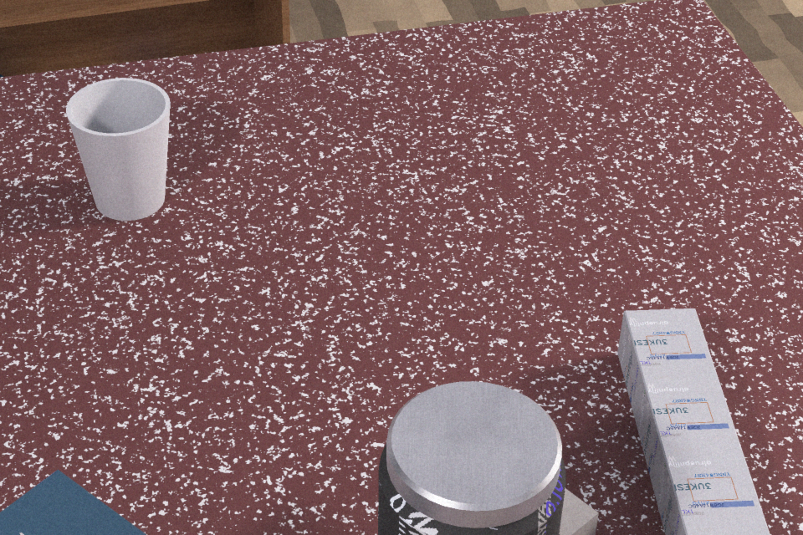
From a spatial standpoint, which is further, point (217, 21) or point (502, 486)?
point (217, 21)

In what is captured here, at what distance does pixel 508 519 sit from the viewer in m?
0.628

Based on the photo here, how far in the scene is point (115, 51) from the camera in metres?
2.473

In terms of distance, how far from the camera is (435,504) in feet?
2.050

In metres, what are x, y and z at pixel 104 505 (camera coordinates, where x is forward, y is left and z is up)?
(0.608, 0.122, -0.097)

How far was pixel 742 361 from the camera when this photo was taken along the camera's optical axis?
0.911m

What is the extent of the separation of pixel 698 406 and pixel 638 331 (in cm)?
6.6

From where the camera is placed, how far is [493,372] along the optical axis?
90.0 centimetres

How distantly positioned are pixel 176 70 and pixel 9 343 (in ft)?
1.033

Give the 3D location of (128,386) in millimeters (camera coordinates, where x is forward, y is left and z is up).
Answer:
(885, 163, -71)

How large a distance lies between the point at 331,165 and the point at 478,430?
0.436m

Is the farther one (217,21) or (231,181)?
(217,21)

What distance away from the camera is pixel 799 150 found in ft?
3.543

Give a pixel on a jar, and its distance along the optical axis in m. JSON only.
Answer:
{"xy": [471, 465], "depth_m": 0.637}

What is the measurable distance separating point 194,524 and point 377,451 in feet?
0.370

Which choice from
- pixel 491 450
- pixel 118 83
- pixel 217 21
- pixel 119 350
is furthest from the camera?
pixel 217 21

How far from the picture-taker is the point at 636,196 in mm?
1036

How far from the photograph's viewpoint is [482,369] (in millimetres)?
901
